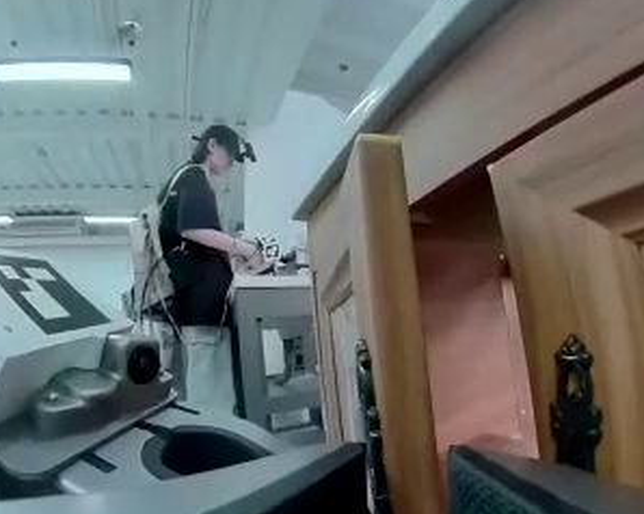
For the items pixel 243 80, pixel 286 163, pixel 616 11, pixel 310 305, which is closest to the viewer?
pixel 616 11

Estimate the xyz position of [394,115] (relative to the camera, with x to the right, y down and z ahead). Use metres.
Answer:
(0.047, -0.101, 0.220)

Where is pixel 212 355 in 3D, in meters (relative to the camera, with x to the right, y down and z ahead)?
(-0.424, 0.364, 1.232)

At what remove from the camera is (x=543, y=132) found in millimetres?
117

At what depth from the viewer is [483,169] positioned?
15.2 cm

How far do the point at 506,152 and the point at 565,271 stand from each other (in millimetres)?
68

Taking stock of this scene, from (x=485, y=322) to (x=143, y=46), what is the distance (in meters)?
3.21

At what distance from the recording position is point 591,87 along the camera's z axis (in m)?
0.09

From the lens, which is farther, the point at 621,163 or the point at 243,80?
the point at 243,80

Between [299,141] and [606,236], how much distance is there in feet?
13.47

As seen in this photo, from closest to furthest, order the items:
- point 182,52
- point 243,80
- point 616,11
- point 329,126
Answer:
point 616,11
point 182,52
point 243,80
point 329,126

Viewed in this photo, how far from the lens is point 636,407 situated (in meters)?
0.07

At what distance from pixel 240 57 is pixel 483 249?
2916 millimetres

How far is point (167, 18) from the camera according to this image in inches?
86.28

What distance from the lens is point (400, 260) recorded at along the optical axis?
105 millimetres

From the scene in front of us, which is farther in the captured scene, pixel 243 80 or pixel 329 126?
pixel 329 126

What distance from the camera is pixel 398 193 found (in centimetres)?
10.9

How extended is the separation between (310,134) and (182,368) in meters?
3.44

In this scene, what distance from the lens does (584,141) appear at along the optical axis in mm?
91

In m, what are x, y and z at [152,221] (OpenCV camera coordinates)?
(-0.663, -0.142, 1.275)

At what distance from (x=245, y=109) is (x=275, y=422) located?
10.722 feet

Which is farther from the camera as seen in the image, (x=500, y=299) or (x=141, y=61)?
(x=141, y=61)

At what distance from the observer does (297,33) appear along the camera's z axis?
2.21 metres
